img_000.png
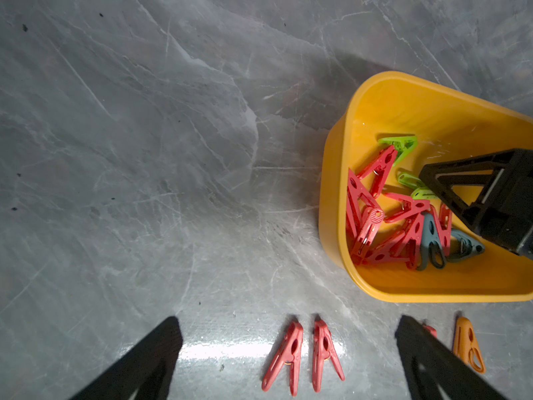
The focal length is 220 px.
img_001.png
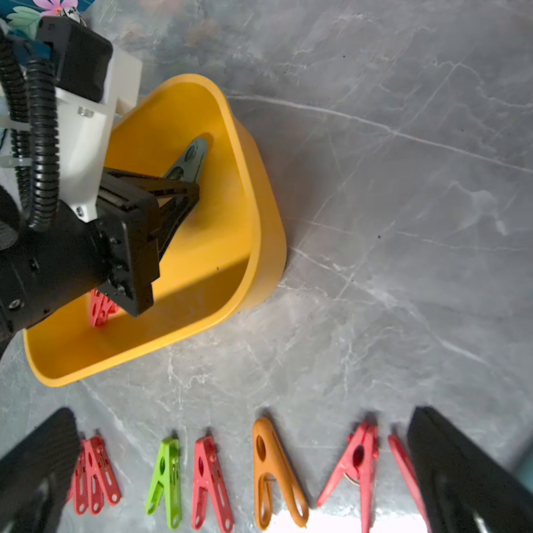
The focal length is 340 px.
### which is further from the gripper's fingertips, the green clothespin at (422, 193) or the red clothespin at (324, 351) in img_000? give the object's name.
green clothespin

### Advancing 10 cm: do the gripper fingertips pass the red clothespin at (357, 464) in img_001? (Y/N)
Y

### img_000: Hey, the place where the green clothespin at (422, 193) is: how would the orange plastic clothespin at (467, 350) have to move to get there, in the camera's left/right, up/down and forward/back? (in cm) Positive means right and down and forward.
-5.5, -16.5, -0.8

